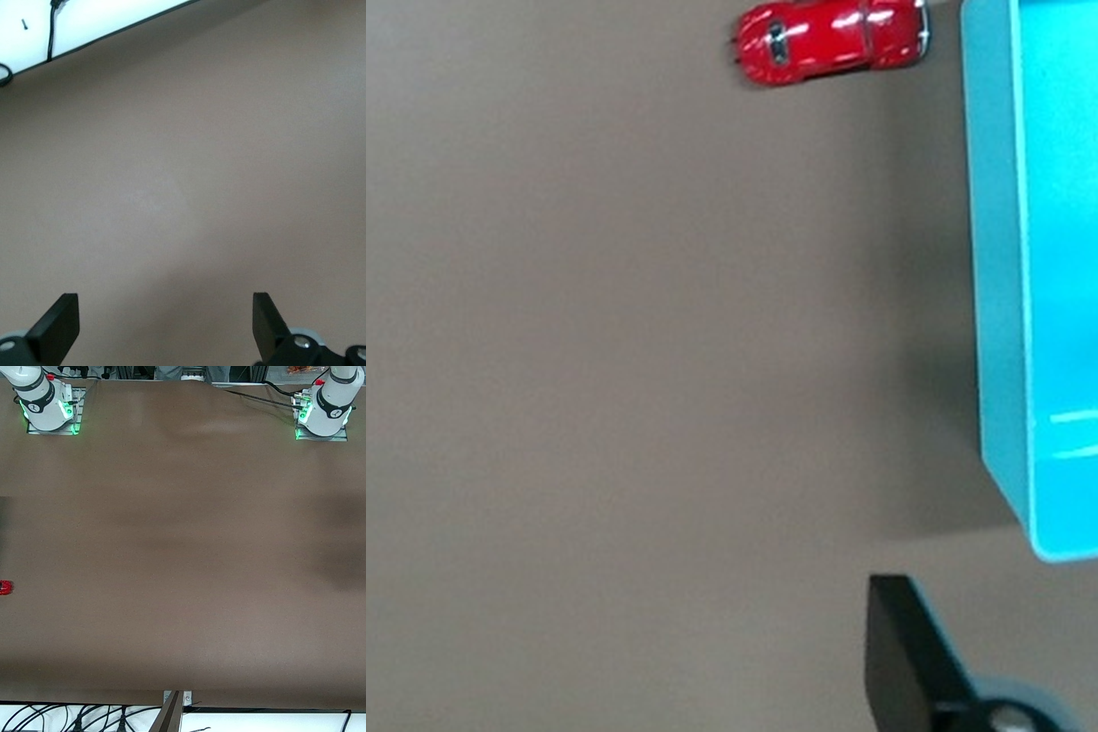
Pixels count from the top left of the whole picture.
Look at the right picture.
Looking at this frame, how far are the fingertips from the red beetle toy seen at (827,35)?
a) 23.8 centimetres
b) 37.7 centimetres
b) 37.7 centimetres
